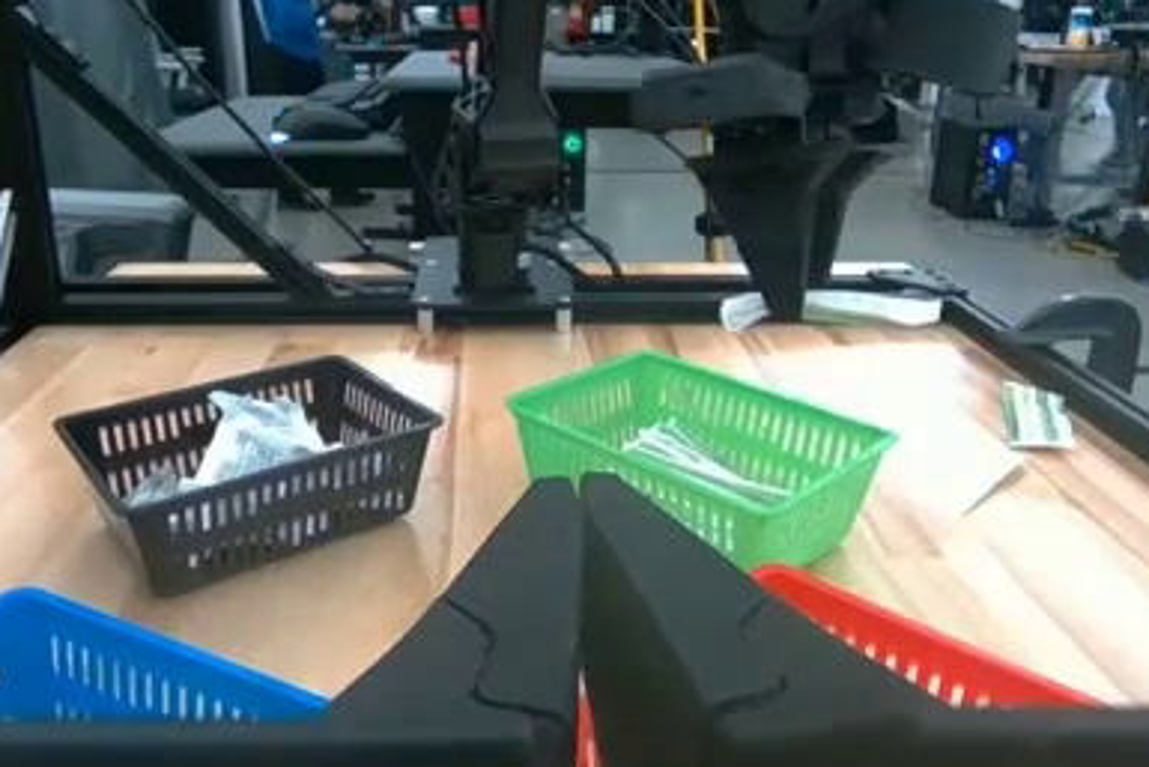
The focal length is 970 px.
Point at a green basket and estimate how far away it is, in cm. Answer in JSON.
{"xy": [801, 449], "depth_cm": 47.7}
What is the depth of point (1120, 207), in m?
3.730
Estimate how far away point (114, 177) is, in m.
1.469
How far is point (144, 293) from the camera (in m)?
0.790
